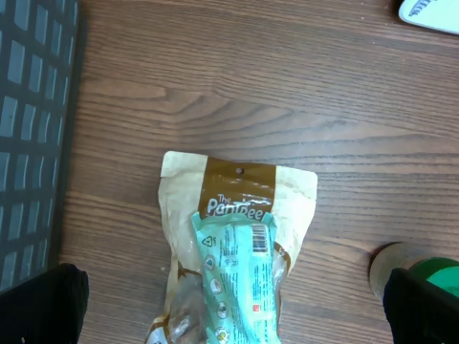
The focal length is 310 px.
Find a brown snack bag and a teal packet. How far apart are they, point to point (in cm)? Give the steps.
Brown snack bag: pixel (213, 186), depth ≈ 29.2 cm
Teal packet: pixel (234, 237), depth ≈ 26.6 cm
Offset across the image ≈ 4.6 cm
Depth offset = 29.2 - 26.6 = 2.6 cm
Distance = √(offset across the image² + depth offset²) = √(4.6² + 2.6²) = 5.3 cm
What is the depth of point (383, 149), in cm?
31.3
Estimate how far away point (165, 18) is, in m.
0.319
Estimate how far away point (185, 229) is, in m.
0.281
